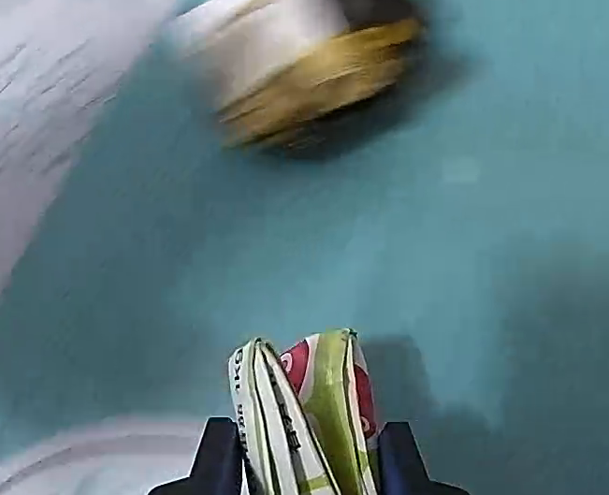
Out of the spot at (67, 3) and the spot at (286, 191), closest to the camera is the spot at (286, 191).
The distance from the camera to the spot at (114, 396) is 7 inches.
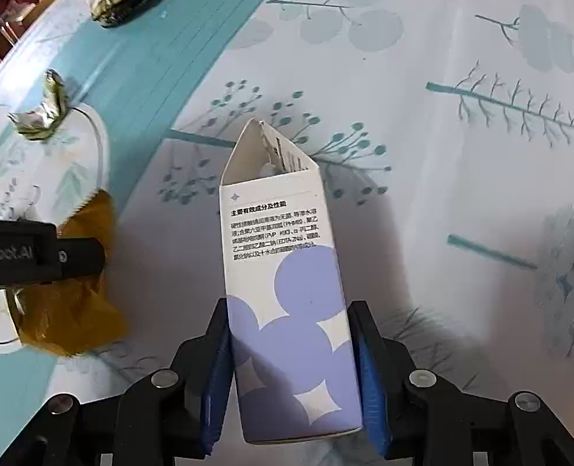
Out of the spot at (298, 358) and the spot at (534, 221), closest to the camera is the spot at (298, 358).
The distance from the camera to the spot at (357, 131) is 8 inches.
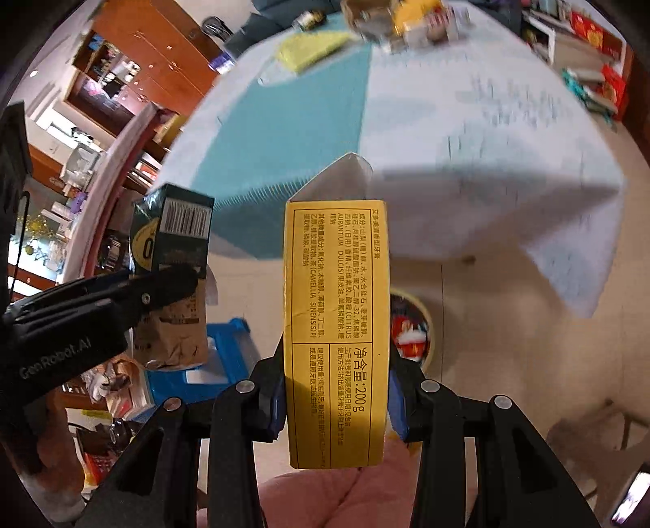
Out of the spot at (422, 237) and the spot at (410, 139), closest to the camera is the spot at (410, 139).
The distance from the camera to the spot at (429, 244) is 12 inches.
